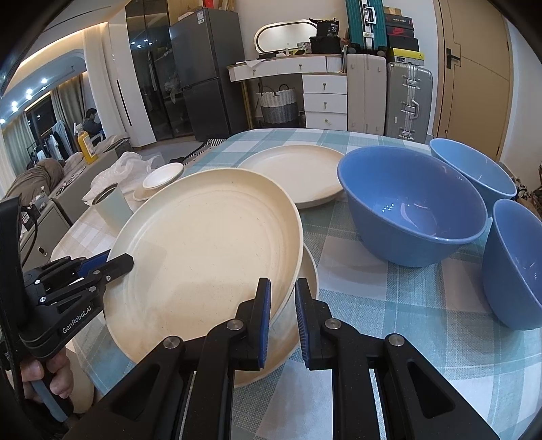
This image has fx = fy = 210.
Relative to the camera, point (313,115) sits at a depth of 1658 millimeters.
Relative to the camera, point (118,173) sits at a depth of 581 millimeters.
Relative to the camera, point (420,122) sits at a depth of 1238 millimeters.
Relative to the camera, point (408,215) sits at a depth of 247 millimeters.
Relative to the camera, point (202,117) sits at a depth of 1974 millimeters.
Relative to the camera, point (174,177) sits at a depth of 537 millimeters.
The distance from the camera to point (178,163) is 596 millimeters.
